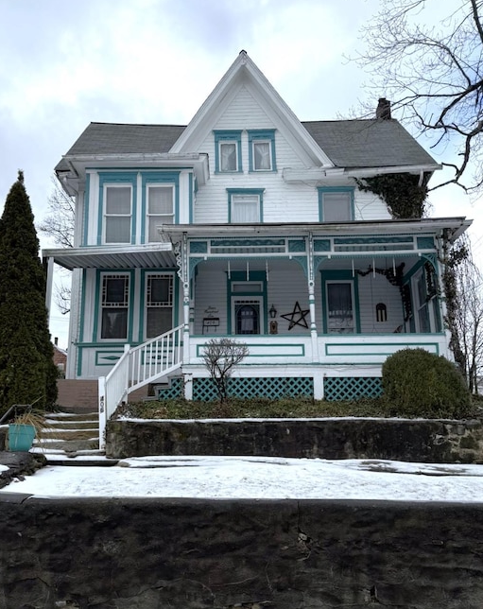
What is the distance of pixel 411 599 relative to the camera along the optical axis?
176 inches

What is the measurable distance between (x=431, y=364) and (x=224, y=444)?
419 centimetres

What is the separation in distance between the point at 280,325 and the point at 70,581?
39.5ft

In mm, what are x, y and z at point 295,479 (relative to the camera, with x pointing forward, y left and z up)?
(5824, -531, -1722)

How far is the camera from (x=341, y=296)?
16.4 m

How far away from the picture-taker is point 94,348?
15.4 meters

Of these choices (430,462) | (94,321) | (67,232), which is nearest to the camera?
(430,462)

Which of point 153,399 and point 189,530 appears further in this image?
point 153,399

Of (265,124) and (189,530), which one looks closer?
(189,530)

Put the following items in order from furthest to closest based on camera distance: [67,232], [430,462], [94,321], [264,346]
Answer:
[67,232] > [94,321] > [264,346] > [430,462]

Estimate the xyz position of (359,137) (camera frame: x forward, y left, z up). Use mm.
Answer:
(18900, -3860, 5453)

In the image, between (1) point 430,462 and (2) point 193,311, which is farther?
(2) point 193,311

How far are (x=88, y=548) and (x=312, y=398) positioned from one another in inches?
322

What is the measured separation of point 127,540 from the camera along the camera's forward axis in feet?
15.0

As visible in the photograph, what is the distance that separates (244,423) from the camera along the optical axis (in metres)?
9.96

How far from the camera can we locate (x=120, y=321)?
15.8 m

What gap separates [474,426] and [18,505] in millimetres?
7677

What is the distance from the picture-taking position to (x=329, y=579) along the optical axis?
178 inches

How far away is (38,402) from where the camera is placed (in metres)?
11.1

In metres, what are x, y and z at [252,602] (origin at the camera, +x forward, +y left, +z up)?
(4.45, -0.09, -2.22)

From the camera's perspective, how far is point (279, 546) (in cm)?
459

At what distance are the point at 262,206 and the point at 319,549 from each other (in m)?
13.3

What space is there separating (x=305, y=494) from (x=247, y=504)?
0.75 metres
